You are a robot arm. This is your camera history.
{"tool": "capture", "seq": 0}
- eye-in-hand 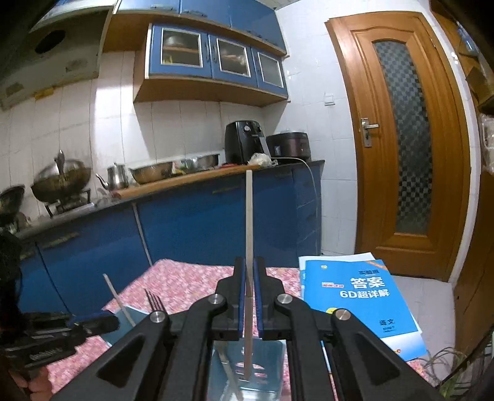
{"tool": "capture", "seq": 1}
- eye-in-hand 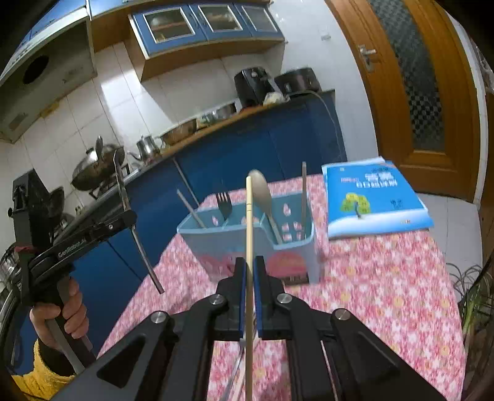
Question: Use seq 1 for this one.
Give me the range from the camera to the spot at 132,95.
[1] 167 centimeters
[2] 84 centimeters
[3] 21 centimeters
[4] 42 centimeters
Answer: 2

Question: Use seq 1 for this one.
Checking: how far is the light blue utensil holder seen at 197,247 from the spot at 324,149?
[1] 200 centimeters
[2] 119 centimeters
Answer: 2

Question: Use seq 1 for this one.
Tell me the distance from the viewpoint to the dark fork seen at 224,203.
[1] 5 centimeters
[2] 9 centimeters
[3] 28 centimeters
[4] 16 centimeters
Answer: 3

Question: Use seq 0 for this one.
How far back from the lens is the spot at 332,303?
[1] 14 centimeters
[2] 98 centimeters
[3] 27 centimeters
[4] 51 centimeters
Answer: 3

